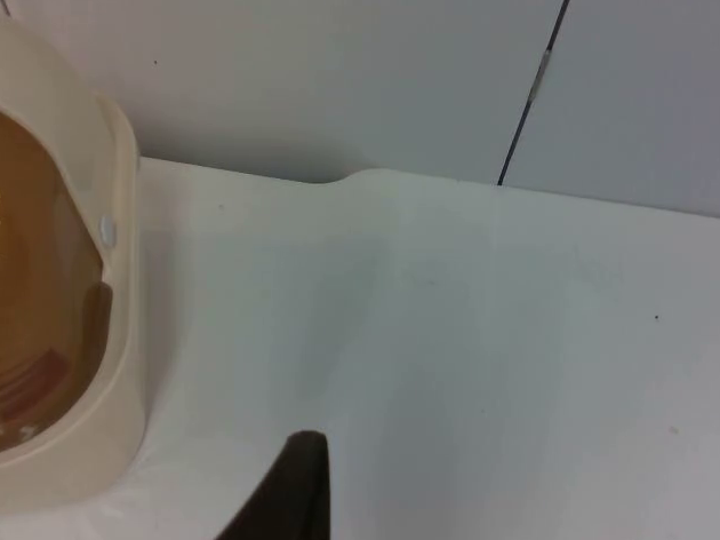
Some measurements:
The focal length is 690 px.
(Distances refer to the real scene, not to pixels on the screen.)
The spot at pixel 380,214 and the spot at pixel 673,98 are twenty-four centimetres apart.
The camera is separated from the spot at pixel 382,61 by fifty-three centimetres.
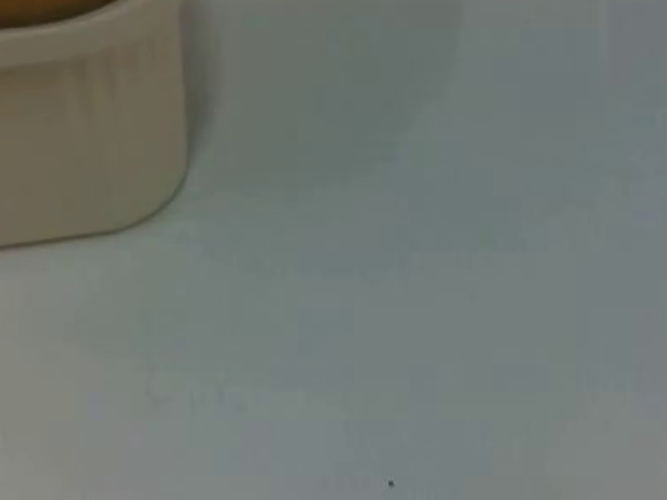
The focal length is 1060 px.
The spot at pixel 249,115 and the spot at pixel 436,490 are twenty-seven centimetres apart.
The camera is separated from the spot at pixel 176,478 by forty-five centimetres.
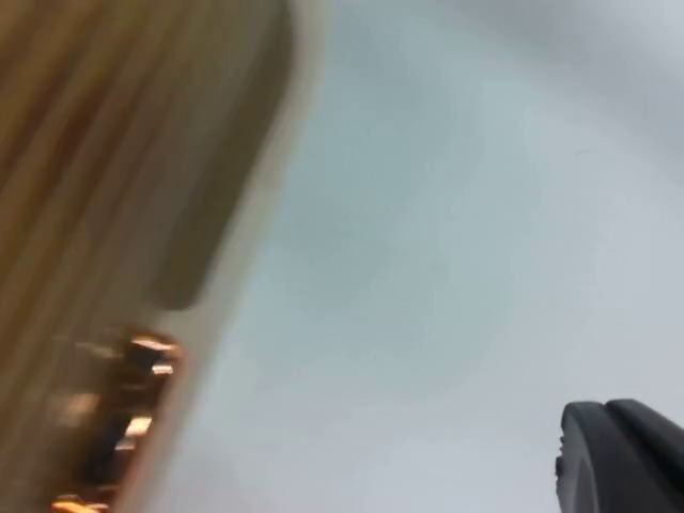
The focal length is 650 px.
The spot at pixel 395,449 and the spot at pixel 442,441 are two centimetres apart.
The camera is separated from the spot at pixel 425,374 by thirty-two centimetres.
